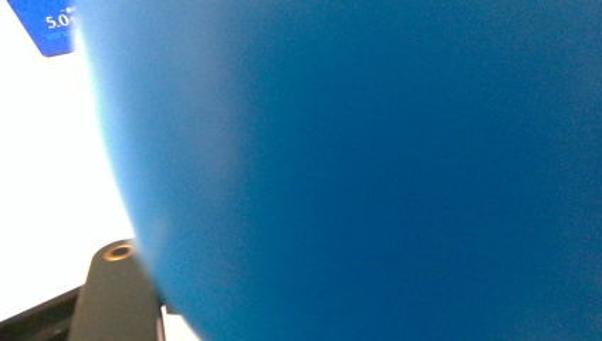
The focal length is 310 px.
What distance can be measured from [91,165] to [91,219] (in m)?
0.047

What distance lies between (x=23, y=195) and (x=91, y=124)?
2.75 inches

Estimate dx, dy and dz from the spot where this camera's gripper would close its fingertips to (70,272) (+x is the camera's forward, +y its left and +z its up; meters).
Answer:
(0.051, 0.132, -0.048)

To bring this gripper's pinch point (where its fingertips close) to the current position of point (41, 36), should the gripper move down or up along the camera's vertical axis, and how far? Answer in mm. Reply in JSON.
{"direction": "up", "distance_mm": 132}

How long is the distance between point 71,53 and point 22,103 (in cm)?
7.9

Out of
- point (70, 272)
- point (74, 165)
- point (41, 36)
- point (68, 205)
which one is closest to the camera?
point (70, 272)

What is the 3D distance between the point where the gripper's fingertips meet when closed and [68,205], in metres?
0.172

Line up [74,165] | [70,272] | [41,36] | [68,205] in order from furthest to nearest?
1. [41,36]
2. [74,165]
3. [68,205]
4. [70,272]

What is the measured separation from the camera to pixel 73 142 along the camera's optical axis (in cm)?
22.6

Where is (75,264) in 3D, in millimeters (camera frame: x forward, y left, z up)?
(166, 122, -51)

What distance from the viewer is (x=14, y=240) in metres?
0.174

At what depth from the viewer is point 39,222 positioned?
18.2 centimetres

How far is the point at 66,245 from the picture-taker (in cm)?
17.3

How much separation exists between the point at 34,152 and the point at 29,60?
14.2 cm

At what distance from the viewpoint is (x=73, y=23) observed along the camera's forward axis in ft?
0.950

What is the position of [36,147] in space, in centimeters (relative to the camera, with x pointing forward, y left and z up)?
(22.2, 19.2, 1.7)

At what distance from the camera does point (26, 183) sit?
0.200m

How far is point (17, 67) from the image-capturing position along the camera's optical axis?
288mm

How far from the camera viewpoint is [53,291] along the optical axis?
0.514ft

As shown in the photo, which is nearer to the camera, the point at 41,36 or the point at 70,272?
the point at 70,272

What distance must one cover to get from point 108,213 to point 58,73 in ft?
0.607

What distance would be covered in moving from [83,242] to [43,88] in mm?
177

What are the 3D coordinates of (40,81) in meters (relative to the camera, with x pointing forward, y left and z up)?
(0.274, 0.233, 0.079)

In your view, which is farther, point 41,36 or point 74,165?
point 41,36

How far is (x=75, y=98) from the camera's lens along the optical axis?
0.259 meters
